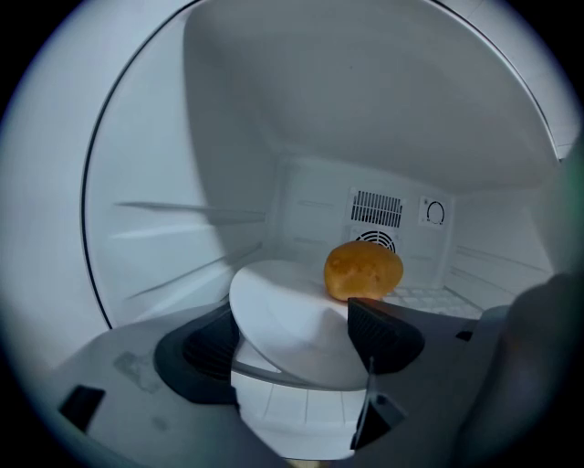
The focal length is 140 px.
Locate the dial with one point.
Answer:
(434, 212)

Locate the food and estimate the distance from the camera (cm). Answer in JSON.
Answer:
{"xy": [363, 271], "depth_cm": 10.8}

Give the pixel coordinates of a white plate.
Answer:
(282, 316)

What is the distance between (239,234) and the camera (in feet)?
0.419

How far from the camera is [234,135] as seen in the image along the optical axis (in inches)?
3.26

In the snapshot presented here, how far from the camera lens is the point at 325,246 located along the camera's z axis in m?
0.205

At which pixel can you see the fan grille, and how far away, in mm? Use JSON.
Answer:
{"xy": [376, 207], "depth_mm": 191}

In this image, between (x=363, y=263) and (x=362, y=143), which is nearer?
(x=363, y=263)

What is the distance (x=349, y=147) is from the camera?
15.0cm

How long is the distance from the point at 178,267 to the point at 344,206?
203 mm

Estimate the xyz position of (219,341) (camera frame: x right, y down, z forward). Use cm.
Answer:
(-4.1, 5.9, 5.8)

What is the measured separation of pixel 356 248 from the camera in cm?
12.2

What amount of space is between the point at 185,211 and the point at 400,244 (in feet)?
0.859

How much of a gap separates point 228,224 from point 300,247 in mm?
125

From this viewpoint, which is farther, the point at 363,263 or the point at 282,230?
the point at 282,230

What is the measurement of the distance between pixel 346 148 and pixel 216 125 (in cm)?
15.2

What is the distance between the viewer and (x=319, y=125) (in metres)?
0.120

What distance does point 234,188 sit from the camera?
103mm

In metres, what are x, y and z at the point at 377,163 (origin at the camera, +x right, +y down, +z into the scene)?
(0.119, -0.100, 0.166)

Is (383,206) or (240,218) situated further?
(383,206)

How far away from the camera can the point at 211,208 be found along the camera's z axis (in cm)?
8.2
